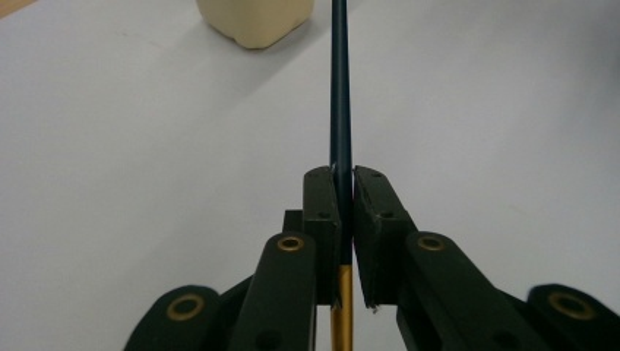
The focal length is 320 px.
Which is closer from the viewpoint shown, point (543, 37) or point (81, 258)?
point (81, 258)

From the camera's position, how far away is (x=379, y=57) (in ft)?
0.871

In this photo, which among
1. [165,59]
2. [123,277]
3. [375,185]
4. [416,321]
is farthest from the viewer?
[165,59]

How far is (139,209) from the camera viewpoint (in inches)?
7.90

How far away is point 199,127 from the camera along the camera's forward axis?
0.756 feet

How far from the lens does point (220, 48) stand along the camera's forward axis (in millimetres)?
268

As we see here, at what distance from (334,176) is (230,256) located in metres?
0.120

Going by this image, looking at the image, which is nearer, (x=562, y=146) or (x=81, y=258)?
(x=81, y=258)

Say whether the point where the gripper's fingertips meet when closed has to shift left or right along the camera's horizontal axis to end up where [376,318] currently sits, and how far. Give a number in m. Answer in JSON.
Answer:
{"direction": "right", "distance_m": 0.027}

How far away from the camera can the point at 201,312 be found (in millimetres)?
56

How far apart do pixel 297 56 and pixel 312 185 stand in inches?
8.03

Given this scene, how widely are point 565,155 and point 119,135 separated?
0.318m

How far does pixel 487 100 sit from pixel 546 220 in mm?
99

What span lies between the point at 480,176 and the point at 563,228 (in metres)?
0.058

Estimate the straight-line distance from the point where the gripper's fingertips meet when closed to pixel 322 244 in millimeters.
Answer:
39

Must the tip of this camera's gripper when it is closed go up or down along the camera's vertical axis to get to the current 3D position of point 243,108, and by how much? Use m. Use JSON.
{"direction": "up", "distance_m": 0.058}

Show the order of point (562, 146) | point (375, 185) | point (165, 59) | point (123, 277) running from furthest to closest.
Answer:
point (165, 59) → point (562, 146) → point (123, 277) → point (375, 185)

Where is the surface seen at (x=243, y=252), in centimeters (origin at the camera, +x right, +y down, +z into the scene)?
(-4.0, 4.6, 18.9)

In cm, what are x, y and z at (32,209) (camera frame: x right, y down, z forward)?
(-17.6, 2.2, 20.0)

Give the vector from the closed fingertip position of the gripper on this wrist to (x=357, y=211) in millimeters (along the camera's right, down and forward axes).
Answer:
(3, 2, -26)

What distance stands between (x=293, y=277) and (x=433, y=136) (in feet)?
0.649

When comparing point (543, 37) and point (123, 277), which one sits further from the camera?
point (543, 37)

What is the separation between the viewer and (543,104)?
0.801ft

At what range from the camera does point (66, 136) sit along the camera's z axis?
0.225 metres

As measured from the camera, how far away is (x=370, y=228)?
0.078 metres

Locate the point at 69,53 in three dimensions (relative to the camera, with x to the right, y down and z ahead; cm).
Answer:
(-20.2, -10.3, 26.4)

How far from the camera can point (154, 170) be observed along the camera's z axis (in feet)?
0.701
